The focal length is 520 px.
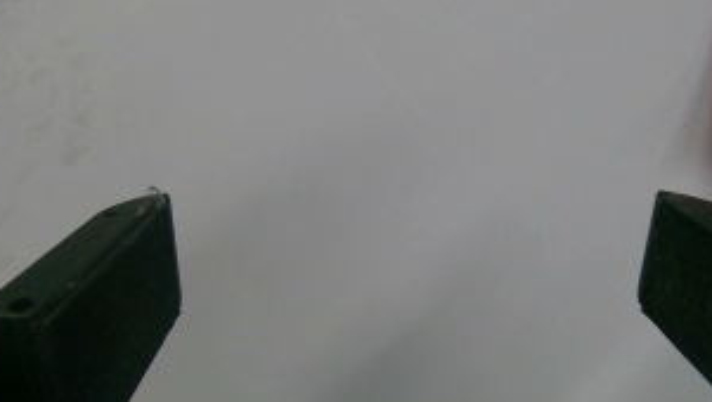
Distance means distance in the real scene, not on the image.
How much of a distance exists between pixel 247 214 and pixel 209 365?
5.7 cm

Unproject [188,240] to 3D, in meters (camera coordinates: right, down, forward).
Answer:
(-0.063, 0.014, 0.192)

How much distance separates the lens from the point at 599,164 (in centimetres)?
18.8

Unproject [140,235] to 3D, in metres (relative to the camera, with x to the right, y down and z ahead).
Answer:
(-0.034, 0.005, 0.081)

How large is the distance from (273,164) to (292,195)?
0.061 feet

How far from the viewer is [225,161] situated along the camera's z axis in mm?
212

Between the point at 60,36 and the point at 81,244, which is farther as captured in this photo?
the point at 60,36

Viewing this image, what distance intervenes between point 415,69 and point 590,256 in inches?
4.34

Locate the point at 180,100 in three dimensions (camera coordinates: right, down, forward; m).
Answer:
(-0.082, -0.047, 0.237)

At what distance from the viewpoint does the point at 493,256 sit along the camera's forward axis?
17.2 cm

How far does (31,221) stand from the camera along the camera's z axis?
0.676ft

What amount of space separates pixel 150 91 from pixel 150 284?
0.609 feet

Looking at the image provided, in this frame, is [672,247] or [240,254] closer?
[672,247]

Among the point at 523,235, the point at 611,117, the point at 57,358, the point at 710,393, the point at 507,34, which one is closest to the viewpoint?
the point at 57,358

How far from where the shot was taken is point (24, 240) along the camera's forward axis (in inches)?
7.90

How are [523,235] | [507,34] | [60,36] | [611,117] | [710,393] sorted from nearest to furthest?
[710,393]
[523,235]
[611,117]
[507,34]
[60,36]

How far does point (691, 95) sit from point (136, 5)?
28.2cm

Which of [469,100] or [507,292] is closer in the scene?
[507,292]

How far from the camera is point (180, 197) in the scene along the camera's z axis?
20.4 centimetres

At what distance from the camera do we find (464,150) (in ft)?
0.655

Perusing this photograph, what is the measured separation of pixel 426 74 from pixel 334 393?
140 millimetres

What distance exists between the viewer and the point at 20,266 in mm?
194

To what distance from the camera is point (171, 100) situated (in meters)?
0.238
